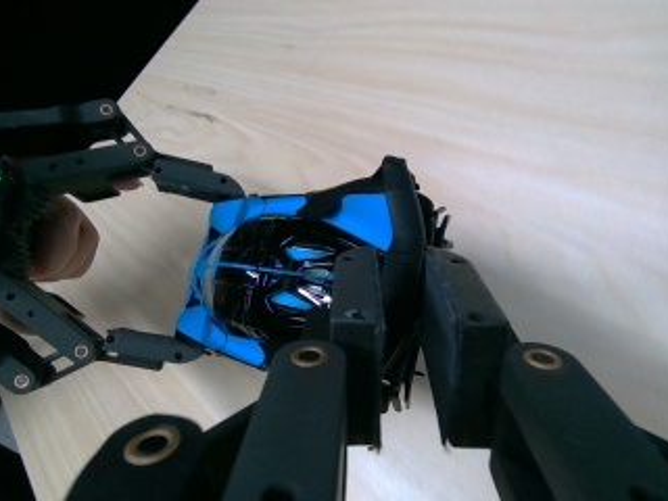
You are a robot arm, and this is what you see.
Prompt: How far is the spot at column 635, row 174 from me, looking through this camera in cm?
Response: around 17.5 cm

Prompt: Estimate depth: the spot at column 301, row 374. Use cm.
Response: around 6.5 cm

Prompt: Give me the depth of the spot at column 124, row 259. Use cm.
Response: around 34.3 cm

